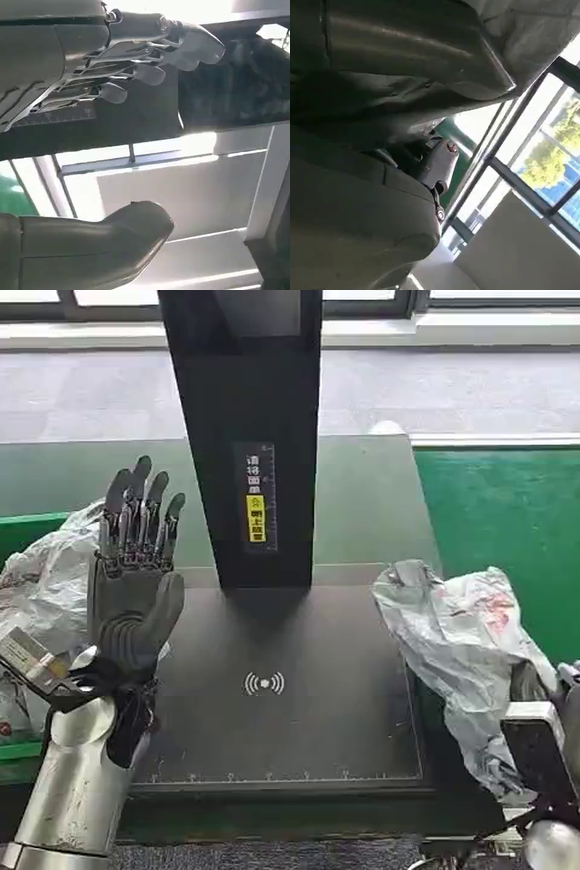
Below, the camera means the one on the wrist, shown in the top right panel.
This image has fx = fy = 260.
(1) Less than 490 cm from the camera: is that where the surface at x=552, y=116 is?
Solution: yes
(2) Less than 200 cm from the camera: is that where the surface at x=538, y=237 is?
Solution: no
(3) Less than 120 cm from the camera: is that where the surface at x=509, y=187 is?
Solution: no
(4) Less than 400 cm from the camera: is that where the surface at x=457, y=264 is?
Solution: yes
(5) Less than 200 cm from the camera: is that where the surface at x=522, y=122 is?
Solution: no
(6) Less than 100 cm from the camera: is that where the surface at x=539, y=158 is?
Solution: no
